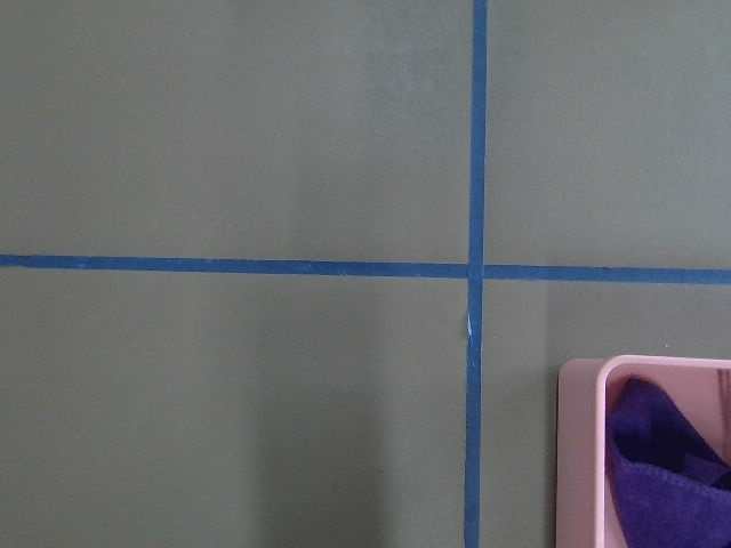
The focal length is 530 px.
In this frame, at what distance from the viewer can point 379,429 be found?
368mm

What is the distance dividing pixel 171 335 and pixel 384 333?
0.155 metres

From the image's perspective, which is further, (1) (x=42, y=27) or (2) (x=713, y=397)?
(1) (x=42, y=27)

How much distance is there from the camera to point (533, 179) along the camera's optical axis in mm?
373

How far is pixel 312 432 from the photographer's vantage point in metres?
0.372

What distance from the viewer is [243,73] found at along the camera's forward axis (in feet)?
1.301

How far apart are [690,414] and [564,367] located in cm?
9.0

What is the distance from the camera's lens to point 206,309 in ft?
1.263

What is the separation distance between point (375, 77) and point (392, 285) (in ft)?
0.506

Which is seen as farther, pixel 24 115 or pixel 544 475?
pixel 24 115

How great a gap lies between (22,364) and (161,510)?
0.151 meters

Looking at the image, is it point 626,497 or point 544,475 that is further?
point 544,475

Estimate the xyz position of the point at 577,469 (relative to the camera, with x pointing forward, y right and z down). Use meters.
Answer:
(0.299, 0.119, 0.112)

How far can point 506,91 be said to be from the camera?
37.9 cm

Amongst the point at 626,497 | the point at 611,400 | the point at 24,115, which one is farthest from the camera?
the point at 24,115

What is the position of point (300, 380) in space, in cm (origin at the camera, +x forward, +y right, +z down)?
(37.5, -4.7, 7.7)

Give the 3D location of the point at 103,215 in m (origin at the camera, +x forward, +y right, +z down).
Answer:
(0.397, -0.198, -0.043)

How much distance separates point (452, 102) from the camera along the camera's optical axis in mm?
382

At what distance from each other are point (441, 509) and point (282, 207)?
0.786ft

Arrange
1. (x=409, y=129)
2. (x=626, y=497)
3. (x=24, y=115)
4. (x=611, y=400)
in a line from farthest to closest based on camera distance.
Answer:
(x=24, y=115)
(x=409, y=129)
(x=611, y=400)
(x=626, y=497)

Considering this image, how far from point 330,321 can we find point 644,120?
262mm

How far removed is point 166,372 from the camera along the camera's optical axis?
38.3cm

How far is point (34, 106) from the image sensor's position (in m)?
0.408
